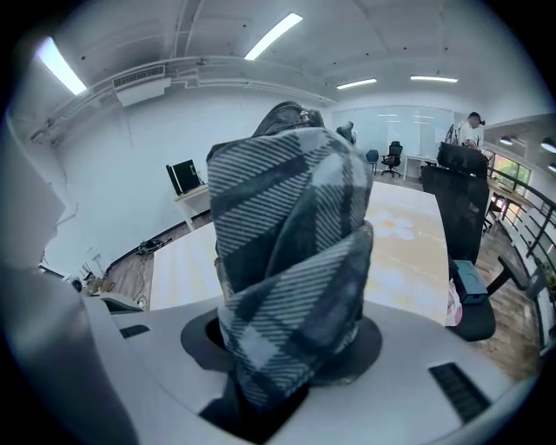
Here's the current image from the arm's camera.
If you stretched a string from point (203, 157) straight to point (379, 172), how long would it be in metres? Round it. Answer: 5.0 m
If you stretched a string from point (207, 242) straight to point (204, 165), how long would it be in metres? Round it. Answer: 2.7 m
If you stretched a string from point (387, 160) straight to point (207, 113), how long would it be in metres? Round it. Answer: 4.8 m
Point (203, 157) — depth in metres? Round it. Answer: 2.3 m
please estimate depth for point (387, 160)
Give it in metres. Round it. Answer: 3.0 m
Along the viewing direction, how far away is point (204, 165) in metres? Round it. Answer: 2.4 m
